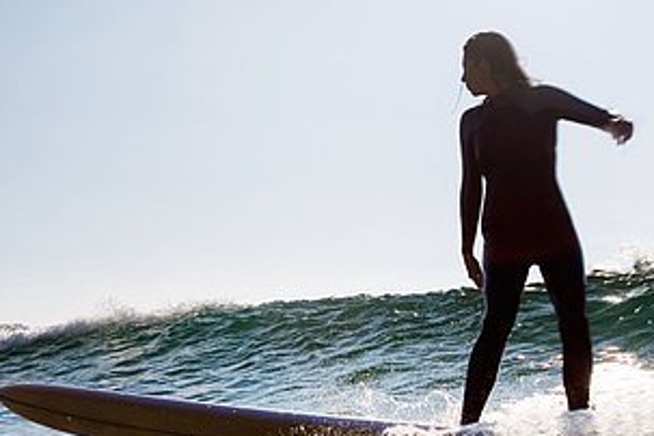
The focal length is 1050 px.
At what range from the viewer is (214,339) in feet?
53.0

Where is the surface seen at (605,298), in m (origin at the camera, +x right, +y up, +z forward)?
(3.48, -1.02, 13.04)

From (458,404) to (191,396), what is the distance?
13.1 feet

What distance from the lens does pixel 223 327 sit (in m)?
17.0

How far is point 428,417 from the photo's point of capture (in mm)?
8075

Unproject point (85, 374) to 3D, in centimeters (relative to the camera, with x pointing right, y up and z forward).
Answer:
(-357, -232, 1543)

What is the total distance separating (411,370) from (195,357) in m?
4.59

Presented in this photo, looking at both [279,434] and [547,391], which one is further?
[547,391]

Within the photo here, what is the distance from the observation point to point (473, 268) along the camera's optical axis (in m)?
5.82

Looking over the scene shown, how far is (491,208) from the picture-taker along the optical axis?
18.5ft

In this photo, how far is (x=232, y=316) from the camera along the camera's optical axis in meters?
17.7

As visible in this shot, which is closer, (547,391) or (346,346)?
(547,391)

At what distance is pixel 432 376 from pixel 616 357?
6.27 feet

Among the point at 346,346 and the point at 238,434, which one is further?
the point at 346,346

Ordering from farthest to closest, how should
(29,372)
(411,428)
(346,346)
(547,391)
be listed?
(29,372), (346,346), (547,391), (411,428)

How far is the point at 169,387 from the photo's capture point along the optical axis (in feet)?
42.6

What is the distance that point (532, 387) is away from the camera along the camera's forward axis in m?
9.70

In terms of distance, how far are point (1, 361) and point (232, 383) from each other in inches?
255

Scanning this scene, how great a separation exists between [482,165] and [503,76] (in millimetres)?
486

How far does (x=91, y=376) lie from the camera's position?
1511cm

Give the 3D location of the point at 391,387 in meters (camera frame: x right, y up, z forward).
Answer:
(0.67, -1.75, 10.77)

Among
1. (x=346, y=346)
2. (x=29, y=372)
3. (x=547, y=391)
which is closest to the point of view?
(x=547, y=391)

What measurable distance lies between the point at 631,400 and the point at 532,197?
1.44 metres
